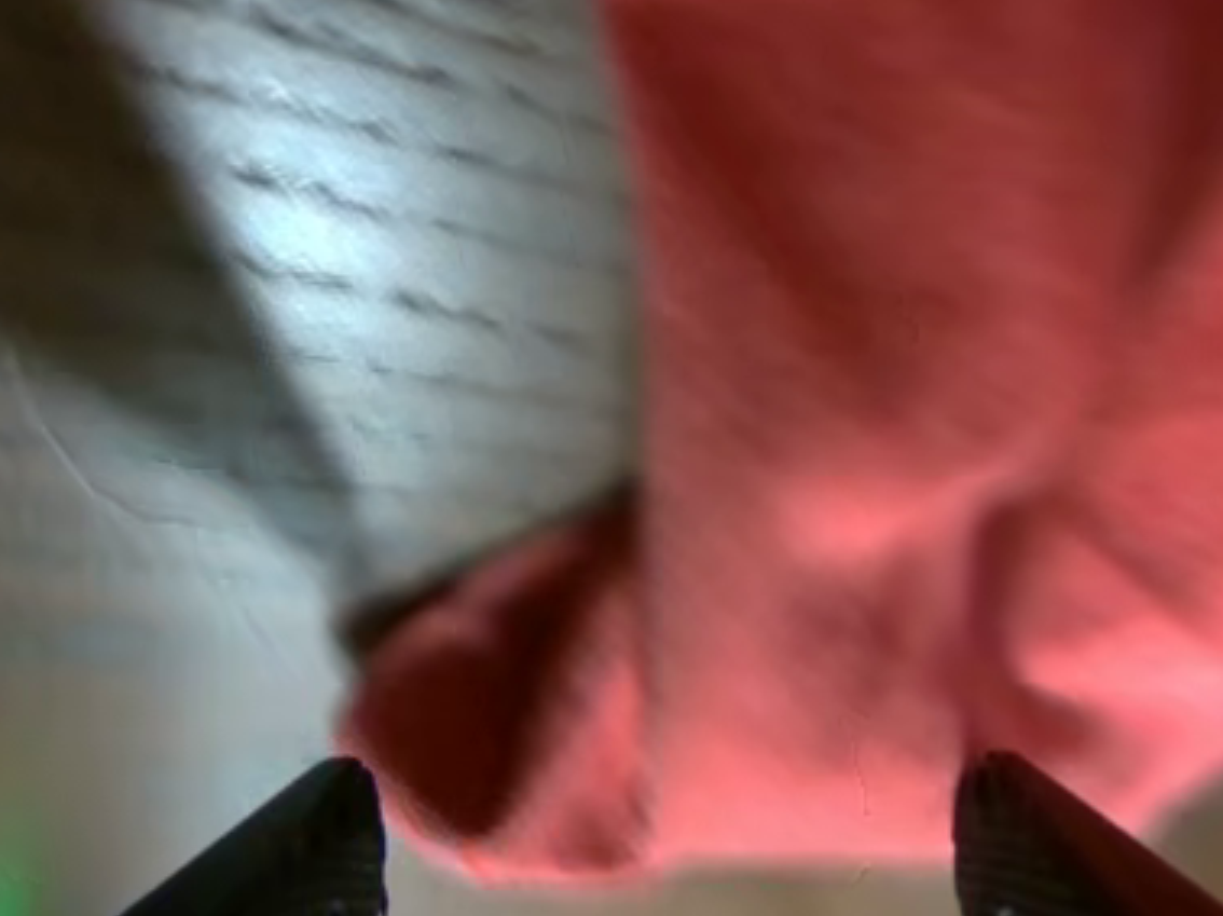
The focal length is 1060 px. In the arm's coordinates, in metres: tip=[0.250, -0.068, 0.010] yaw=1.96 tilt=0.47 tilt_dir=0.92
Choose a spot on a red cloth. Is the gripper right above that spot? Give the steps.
Red cloth: at (1169, 150)
Where the gripper would land: (615, 626)
Gap right in the picture ≈ 0.042 m
Gap up in the picture ≈ 0.051 m
Picture right, in the arm's axes = (cos(yaw), sin(yaw)) = (cos(1.96), sin(1.96)) = (-0.379, 0.925)
Picture up, in the arm's axes = (-sin(yaw), cos(yaw)) = (-0.925, -0.379)
Move = gap right × picture right + gap up × picture up = 0.042 × (-0.379, 0.925) + 0.051 × (-0.925, -0.379) = (-0.063, 0.020) m
Target = tip + move = (0.250, -0.068) + (-0.063, 0.020) = (0.187, -0.048) m
Length of the move = √((-0.063)² + 0.020²) = 0.066 m
Lined up (within 0.02 m)? 0.066 ≥ 0.02, so no
